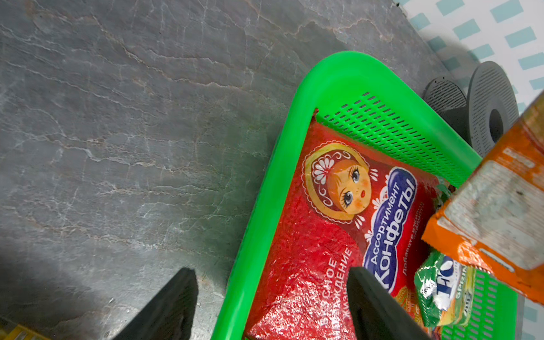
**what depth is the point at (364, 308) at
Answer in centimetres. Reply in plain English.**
Looking through the camera, the point at (364, 308) is about 7.8 cm away.

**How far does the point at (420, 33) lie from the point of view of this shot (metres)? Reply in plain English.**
The distance from the camera to the point at (420, 33) is 0.406 m.

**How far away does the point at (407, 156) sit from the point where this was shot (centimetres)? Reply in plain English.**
From the lens, the point at (407, 156) is about 26.3 cm away.

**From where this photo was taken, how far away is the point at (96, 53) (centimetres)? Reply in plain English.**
The estimated depth of the point at (96, 53) from the camera is 16.6 cm.

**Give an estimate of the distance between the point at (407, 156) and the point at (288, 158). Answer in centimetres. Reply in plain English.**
The real-world distance between the point at (407, 156) and the point at (288, 158) is approximately 19.7 cm.

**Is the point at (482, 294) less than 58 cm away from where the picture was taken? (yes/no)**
yes

